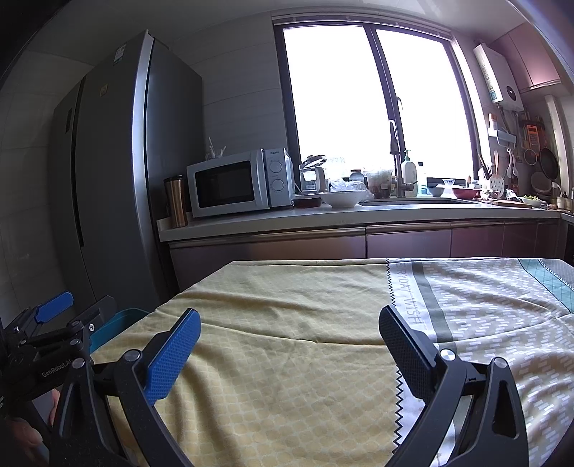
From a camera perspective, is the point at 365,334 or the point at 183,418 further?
the point at 365,334

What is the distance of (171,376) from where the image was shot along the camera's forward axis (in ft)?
0.241

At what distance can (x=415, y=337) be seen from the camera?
76 mm

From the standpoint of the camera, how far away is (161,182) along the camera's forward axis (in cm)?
78.1

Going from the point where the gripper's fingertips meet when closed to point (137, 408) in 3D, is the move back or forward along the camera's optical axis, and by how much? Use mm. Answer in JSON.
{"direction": "back", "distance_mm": 90}

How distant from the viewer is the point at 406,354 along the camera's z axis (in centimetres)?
7.5

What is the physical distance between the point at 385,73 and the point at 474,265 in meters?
1.414

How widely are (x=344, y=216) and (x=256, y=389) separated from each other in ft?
1.908

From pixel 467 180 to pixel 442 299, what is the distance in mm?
1420

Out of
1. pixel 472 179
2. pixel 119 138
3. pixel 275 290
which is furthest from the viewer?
pixel 472 179

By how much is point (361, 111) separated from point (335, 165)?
431 millimetres

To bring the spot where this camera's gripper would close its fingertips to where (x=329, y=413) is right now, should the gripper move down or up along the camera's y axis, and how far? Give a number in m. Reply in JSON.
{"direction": "down", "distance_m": 0.100}

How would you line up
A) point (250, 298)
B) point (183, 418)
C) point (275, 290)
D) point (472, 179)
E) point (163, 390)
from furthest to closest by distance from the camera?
1. point (472, 179)
2. point (275, 290)
3. point (250, 298)
4. point (183, 418)
5. point (163, 390)

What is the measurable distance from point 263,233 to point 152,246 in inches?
17.29

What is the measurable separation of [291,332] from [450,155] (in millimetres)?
1604

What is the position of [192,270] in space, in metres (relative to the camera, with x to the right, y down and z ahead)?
(-0.366, 0.082, 0.783)

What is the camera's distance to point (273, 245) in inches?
28.26

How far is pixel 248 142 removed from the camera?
115.9 cm

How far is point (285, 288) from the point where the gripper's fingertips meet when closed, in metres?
0.259

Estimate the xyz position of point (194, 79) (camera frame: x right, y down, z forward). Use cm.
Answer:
(-56.7, -101.9, 94.6)

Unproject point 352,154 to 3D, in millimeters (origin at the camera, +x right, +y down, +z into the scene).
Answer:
(387, -576, 1223)

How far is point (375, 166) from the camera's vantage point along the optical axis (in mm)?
1119

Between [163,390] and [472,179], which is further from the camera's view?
[472,179]

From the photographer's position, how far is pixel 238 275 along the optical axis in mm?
458

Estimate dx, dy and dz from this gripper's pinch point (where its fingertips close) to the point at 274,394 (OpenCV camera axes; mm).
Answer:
(-14, 97, 41)

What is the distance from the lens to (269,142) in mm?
1154

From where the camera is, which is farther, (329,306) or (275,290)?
(275,290)
